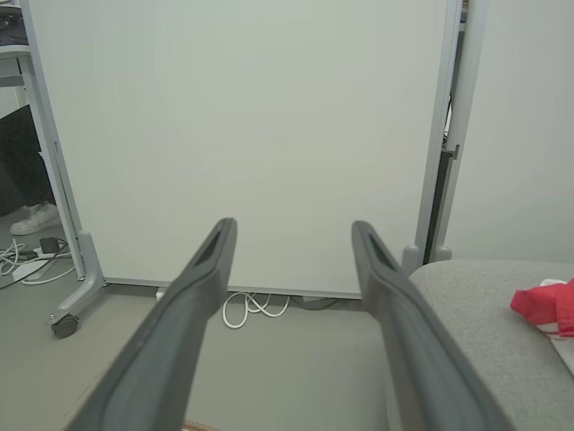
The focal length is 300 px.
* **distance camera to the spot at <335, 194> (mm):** 746
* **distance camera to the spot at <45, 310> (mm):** 935
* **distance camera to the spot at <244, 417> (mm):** 601
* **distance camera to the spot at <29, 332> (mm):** 840
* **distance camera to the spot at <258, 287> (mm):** 889
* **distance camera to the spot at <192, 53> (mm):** 668
